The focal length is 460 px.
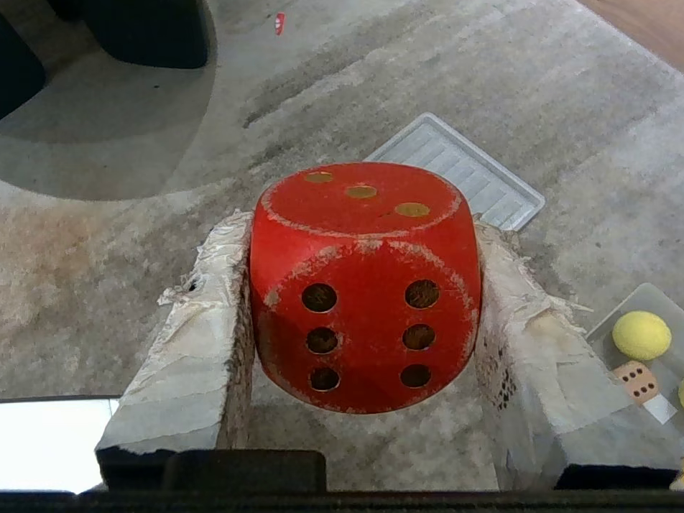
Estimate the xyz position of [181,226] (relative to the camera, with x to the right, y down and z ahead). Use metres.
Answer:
(-0.277, -0.051, 0.779)

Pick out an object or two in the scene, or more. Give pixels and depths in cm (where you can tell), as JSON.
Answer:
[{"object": "red die", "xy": [366, 307]}, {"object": "beige-pink die", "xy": [635, 379], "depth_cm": 59.2}]

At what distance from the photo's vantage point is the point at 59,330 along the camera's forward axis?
2.343ft

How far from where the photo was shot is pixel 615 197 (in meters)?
0.759

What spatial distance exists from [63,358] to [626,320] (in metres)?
0.821

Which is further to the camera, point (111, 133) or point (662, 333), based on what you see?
point (111, 133)

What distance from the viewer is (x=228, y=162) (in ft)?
2.718

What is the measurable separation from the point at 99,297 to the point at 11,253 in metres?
0.204

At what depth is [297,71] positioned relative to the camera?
910 millimetres

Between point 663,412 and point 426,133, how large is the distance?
1.791 ft

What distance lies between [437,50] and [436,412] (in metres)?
0.679

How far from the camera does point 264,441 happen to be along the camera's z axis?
631 millimetres

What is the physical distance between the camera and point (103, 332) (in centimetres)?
70.9

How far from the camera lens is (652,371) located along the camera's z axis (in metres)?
0.644

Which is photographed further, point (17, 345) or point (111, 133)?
point (111, 133)

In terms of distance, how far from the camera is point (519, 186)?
0.767 m

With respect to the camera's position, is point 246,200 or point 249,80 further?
point 249,80

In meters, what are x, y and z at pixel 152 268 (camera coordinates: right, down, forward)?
(-0.316, 0.020, 0.750)
